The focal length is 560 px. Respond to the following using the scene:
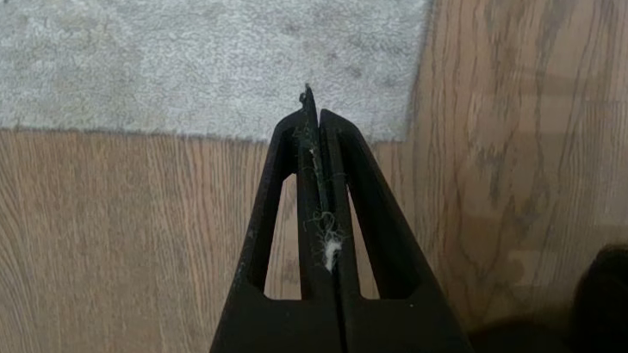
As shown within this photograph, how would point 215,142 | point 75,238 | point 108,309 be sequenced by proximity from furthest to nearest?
point 108,309 → point 75,238 → point 215,142

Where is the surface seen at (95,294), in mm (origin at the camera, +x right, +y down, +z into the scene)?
(-226, 121, 561)

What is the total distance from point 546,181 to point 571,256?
92 millimetres

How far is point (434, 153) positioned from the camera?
51.5cm

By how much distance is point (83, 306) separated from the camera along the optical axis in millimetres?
567

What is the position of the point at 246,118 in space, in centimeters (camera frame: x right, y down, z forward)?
(-5.7, -4.9, 46.2)

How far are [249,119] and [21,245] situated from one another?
0.27 metres

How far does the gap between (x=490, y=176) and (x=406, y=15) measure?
0.578 ft

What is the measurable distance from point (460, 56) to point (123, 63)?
0.28 meters

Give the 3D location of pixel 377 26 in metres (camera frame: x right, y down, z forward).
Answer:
(0.049, -0.119, 0.442)

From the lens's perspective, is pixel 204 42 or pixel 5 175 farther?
pixel 5 175

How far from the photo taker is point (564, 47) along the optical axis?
0.48 metres

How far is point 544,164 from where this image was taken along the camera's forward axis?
0.53 meters

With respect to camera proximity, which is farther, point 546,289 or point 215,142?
point 546,289

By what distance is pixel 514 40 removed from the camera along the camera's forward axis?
0.47m

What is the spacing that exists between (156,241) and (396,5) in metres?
0.31

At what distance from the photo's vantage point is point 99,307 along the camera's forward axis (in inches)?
22.39

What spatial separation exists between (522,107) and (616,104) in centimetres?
8.1

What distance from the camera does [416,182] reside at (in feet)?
1.73

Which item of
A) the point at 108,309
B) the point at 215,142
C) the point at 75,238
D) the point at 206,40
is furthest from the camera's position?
the point at 108,309

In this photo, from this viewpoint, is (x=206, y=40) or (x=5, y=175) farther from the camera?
(x=5, y=175)

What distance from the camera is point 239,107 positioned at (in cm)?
46.0

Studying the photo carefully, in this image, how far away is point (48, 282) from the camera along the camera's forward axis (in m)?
0.55
